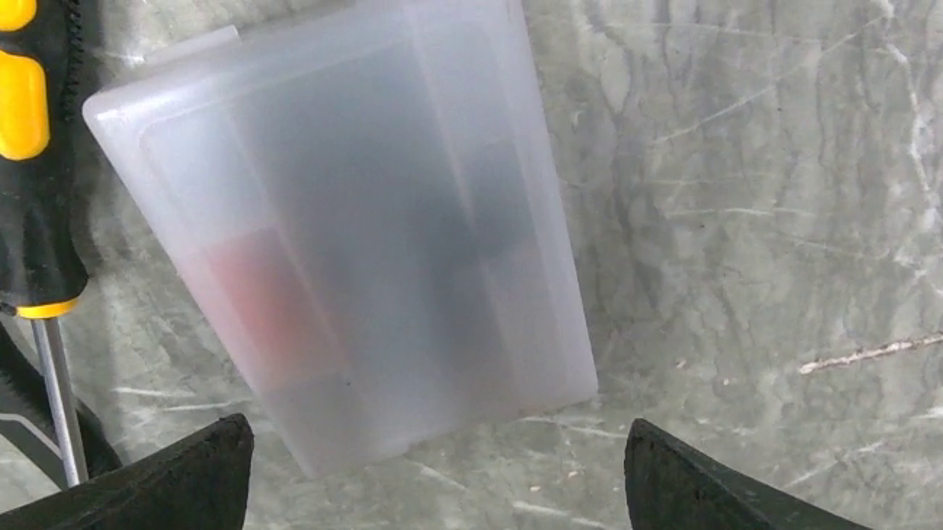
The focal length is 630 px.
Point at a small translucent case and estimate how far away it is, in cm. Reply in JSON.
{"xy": [325, 145], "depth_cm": 12.4}
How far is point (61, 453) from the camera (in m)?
0.186
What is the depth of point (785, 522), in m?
0.085
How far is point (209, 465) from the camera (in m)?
0.121
